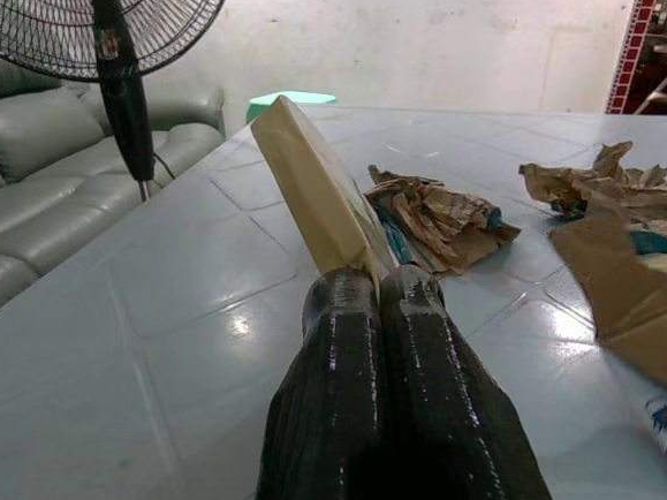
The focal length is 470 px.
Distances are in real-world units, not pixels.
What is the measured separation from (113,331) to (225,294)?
6.4 cm

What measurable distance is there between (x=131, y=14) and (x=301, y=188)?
2.269 ft

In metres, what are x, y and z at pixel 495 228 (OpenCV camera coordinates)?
(0.114, -0.015, 0.326)

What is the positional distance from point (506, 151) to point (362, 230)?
0.500 metres

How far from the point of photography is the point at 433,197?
334 mm

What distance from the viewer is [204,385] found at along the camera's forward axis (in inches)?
8.51

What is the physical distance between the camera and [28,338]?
0.808 ft

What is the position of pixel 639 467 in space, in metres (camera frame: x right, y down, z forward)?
(0.118, 0.084, 0.177)

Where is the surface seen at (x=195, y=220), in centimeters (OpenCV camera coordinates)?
(-11.1, -2.3, 37.8)

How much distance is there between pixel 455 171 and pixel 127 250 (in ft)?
1.082

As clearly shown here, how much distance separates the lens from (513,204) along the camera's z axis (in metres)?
0.411

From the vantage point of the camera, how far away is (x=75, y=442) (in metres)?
0.187

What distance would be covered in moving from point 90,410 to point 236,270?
12.7cm

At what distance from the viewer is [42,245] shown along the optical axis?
984mm

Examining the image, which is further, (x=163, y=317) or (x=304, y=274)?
(x=304, y=274)

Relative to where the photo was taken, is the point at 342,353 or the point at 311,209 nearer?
the point at 342,353

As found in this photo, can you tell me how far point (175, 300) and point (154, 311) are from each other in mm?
15

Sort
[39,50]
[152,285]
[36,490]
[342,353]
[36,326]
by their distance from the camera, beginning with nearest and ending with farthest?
[342,353] → [36,490] → [36,326] → [152,285] → [39,50]

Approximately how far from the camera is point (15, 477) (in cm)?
17.4

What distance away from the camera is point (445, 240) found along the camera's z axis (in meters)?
0.315

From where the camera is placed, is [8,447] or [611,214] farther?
[611,214]

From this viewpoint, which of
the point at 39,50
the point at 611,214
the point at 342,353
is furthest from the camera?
the point at 39,50

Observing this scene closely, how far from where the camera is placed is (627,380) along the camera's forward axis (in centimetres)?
21.8
